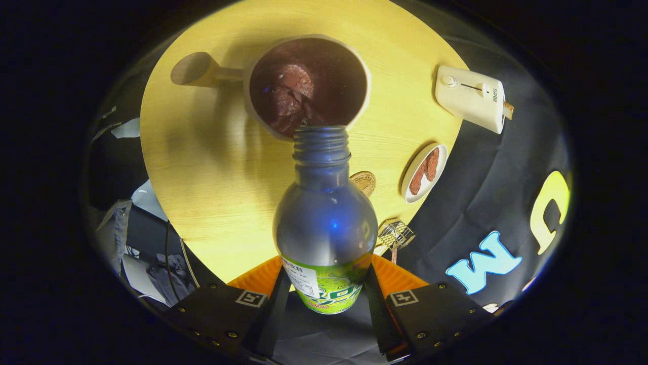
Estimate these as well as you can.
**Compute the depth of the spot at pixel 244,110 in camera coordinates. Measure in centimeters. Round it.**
16

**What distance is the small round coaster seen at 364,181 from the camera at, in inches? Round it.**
13

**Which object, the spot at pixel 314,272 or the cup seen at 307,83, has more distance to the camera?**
cup seen at 307,83

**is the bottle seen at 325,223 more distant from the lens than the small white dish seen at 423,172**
No.

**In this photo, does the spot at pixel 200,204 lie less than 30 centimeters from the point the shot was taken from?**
Yes.

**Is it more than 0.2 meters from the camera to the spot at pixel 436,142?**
Yes.

